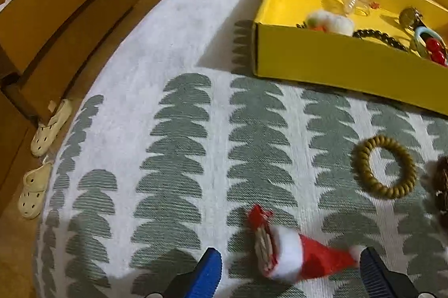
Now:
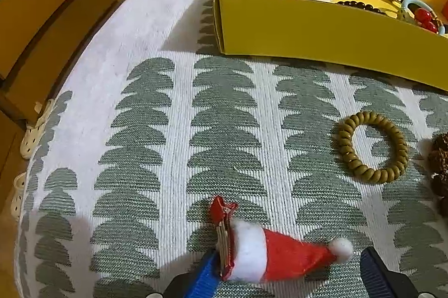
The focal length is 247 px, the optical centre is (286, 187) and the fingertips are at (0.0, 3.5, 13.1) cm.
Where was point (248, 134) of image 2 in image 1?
[280, 151]
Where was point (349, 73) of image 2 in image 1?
[366, 99]
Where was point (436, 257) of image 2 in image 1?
[438, 264]
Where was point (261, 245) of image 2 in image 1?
[298, 247]
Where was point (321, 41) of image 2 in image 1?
[345, 71]
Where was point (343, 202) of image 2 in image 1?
[361, 214]
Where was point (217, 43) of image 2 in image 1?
[251, 65]
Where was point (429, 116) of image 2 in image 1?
[435, 140]
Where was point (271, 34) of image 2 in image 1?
[302, 62]
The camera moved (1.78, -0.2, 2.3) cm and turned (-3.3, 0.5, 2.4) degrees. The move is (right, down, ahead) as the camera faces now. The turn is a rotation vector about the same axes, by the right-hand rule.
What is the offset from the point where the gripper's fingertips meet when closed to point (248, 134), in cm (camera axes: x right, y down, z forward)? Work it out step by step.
Same point in image 1: (280, 151)
Lens distortion: small
Without the rotation = (280, 151) rotated by (3.3, -0.5, -2.4) degrees = (276, 137)
Shift in x = 276 − 248 = 28 px
Pixels from centre = 276 − 286 = -10 px
Depth = (focal length × move right − pixels from centre × move ahead) / shift = (247 × 1.78 − (-10) × 2.3) / 28 = (439.66 − (-23)) / 28 = 462.66 / 28 = 16.5 cm
Right of the camera ≈ -2.7 cm
Down from the camera ≈ -3.6 cm
Offset = (right, down, depth) − fingertips = (-2.7, -3.6, 16.5) − (0.0, 3.5, 13.1) = (-2.7, -7.1, 3.4) cm
If I closed now, would that point be between the fingertips? no
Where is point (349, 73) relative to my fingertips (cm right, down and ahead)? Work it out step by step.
Same point in image 1: (366, 99)
Lens distortion: too large to triangulate
Depth by eye ≈ 19.2 cm
Right of the camera ≈ 5.4 cm
Down from the camera ≈ -9.9 cm
Offset = (right, down, depth) − fingertips = (5.4, -9.9, 19.2) − (0.0, 3.5, 13.1) = (5.4, -13.4, 6.1) cm
If I closed now, would that point be between the fingertips? no
